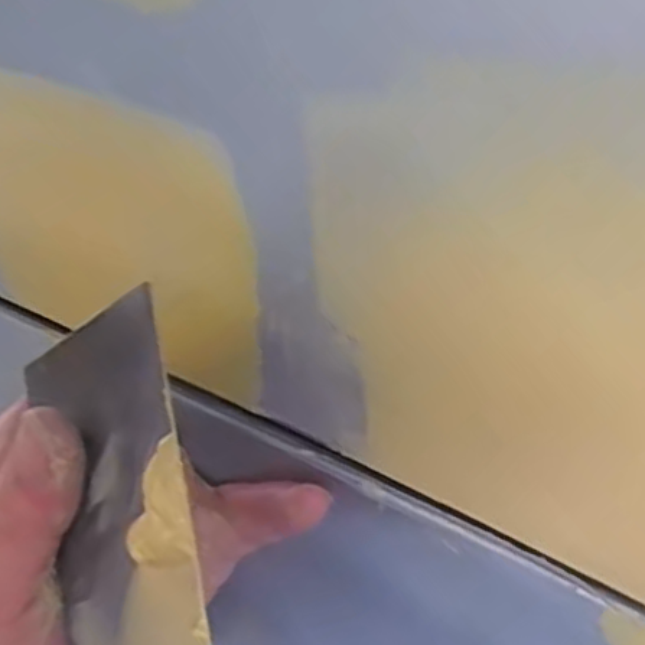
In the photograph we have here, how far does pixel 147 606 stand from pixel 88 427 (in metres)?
0.05

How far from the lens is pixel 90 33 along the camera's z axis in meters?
0.30

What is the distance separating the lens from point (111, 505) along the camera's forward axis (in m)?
0.22

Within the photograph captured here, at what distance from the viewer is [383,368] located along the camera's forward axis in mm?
230

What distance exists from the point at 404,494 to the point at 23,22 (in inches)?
7.10

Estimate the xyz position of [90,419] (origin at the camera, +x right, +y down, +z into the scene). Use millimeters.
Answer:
(-58, 25, 231)

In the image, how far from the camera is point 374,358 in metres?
0.23

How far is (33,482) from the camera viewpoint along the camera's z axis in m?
0.23

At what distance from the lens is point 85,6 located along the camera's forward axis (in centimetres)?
28.6

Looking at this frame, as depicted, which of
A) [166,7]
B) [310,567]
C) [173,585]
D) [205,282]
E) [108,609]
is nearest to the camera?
[173,585]

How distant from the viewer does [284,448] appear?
264 millimetres

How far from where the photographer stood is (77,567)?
237 mm

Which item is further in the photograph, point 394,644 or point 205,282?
point 205,282

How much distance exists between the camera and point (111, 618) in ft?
0.73

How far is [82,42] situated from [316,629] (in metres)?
0.21

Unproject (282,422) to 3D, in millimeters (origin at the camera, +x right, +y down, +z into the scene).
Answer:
(-11, 30, 261)

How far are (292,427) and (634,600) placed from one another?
109 mm

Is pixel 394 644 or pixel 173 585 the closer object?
pixel 173 585

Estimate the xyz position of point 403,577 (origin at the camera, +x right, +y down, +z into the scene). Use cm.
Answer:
(2.3, 7.3, 24.4)

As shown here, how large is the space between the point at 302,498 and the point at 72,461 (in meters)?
0.06

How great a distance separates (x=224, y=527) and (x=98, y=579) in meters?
0.04

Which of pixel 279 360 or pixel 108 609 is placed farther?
pixel 279 360

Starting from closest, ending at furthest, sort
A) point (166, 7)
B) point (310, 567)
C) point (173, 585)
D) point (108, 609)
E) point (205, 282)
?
1. point (173, 585)
2. point (108, 609)
3. point (310, 567)
4. point (166, 7)
5. point (205, 282)
